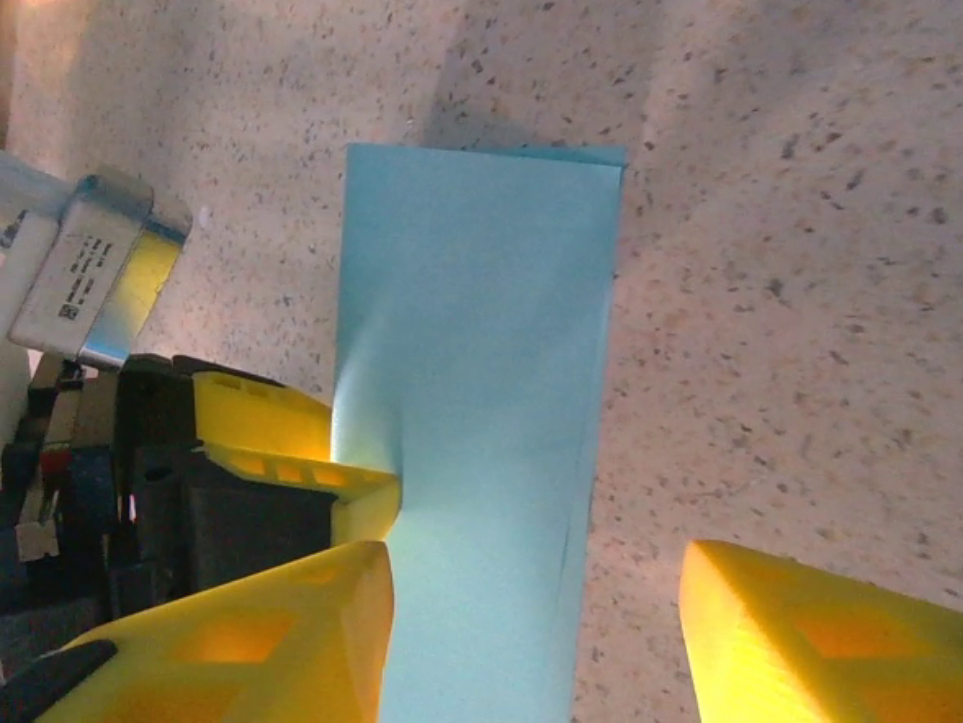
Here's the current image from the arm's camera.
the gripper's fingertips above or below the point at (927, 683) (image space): above
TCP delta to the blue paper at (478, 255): left: 0.6 inches, up: 0.3 inches, forward: 4.7 inches
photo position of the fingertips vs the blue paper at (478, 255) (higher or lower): lower
